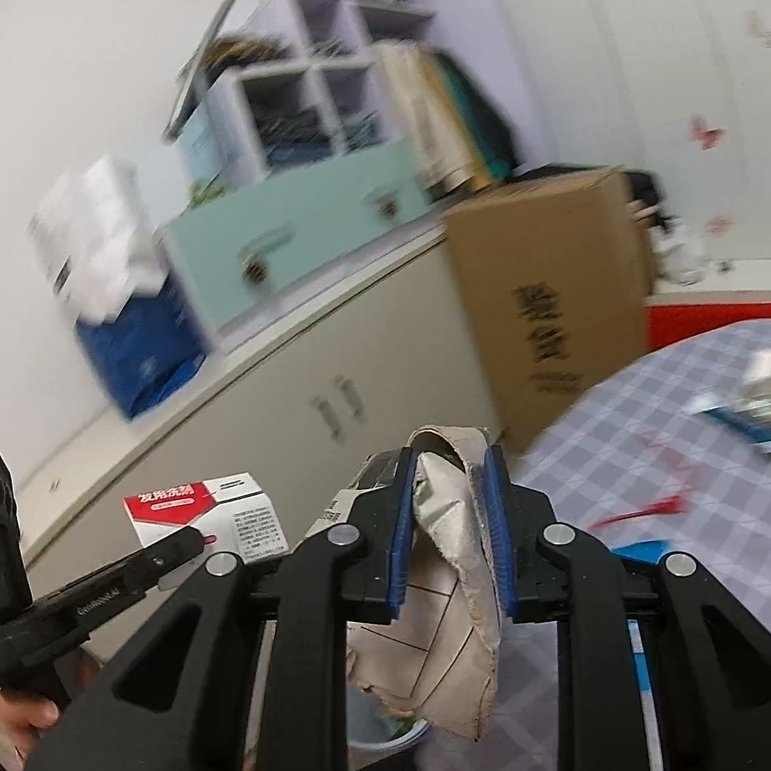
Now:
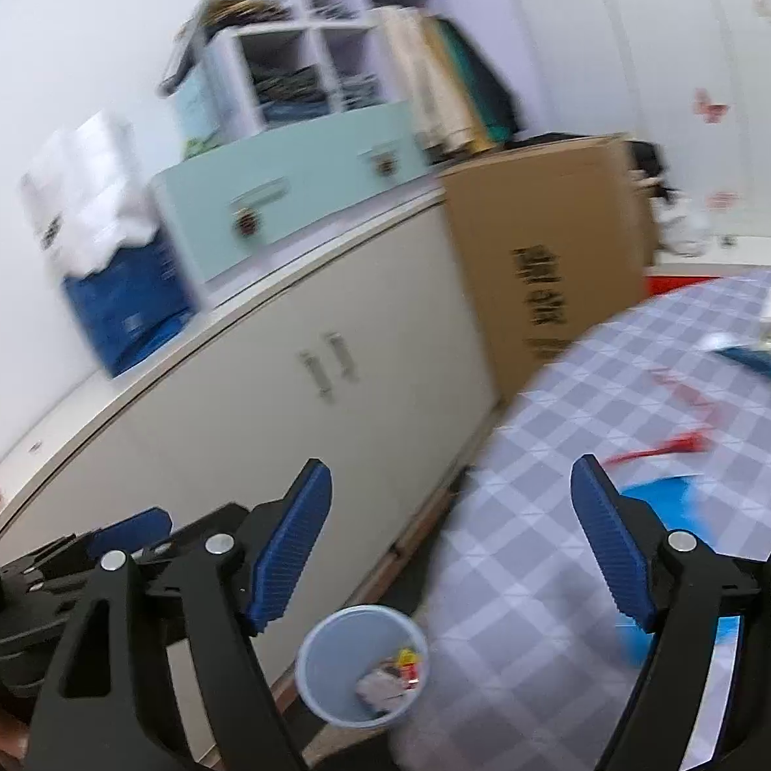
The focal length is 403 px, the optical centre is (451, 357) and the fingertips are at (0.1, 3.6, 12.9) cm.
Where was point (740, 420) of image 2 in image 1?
[718, 481]
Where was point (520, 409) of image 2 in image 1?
[521, 474]
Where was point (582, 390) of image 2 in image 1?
[577, 453]
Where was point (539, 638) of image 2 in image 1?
[536, 674]
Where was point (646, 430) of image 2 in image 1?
[633, 492]
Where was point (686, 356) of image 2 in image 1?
[673, 419]
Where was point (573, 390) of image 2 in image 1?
[569, 453]
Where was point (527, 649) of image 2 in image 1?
[527, 683]
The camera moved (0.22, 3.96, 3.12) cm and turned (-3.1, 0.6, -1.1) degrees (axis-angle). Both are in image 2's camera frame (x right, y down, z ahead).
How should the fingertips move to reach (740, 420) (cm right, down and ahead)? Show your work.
Same point in image 1: (718, 481)
Lens distortion: too large to triangulate
Depth ≈ 20.7 cm
Right of the camera ≈ 18.5 cm
Down from the camera ≈ 4.1 cm
From the fingertips = (right, down, depth) − fingertips = (18.5, 4.1, 20.7) − (0.1, 3.6, 12.9) = (18.4, 0.5, 7.8) cm
Between the fingers? no
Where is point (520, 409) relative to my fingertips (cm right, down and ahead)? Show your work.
Same point in image 1: (521, 474)
Lens distortion: too large to triangulate
Depth ≈ 29.1 cm
Right of the camera = (x − centre x) × depth ÷ focal length = (520 − 451) × 29.1 ÷ 403 = 5.0 cm
Down from the camera = (y − centre y) × depth ÷ focal length = (409 − 357) × 29.1 ÷ 403 = 3.8 cm
From the fingertips = (right, down, depth) − fingertips = (5.0, 3.8, 29.1) − (0.1, 3.6, 12.9) = (4.9, 0.2, 16.2) cm
Between the fingers? no
